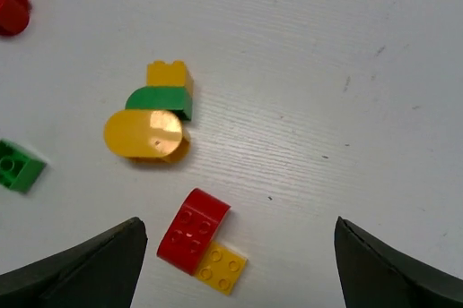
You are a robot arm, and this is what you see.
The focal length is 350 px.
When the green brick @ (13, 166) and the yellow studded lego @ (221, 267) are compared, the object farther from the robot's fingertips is the green brick.
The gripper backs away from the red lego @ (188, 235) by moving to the right.
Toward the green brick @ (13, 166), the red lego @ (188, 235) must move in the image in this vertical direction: up.
